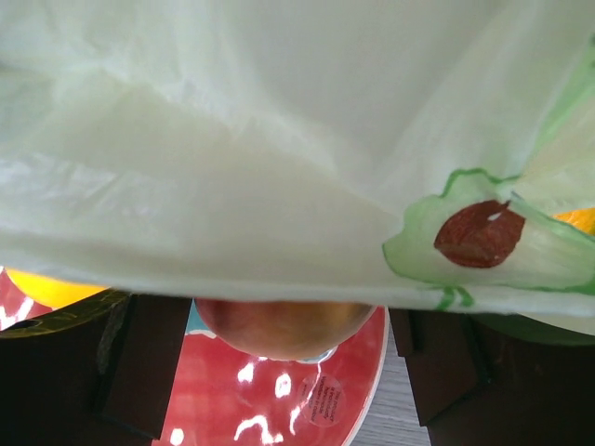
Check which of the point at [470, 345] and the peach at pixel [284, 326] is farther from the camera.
The peach at pixel [284, 326] is farther.

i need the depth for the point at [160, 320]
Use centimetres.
I'd say 11.2 cm.

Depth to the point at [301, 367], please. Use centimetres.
It's roughly 18.2 cm from the lens.

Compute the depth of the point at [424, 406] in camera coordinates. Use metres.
It's about 0.110 m away.

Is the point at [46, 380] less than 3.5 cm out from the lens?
No.

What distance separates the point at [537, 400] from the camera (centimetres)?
Looks like 6.0 cm.

